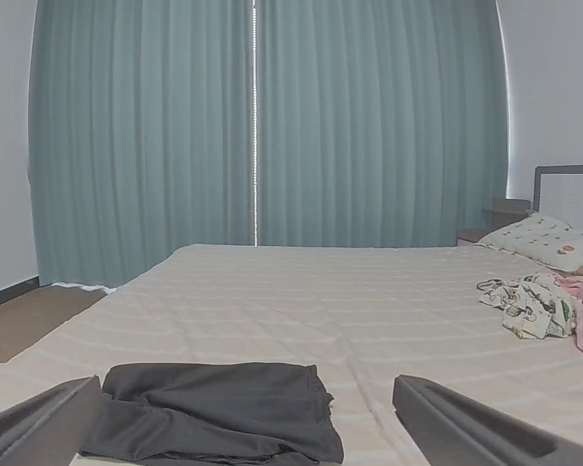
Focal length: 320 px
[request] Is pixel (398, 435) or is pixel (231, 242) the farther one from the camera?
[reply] pixel (231, 242)
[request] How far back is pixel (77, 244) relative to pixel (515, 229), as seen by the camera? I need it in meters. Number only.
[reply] 0.4
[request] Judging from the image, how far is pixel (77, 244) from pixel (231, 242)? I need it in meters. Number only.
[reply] 1.1
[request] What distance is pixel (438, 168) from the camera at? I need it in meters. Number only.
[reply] 2.0
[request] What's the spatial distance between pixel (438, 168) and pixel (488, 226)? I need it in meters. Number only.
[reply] 0.6
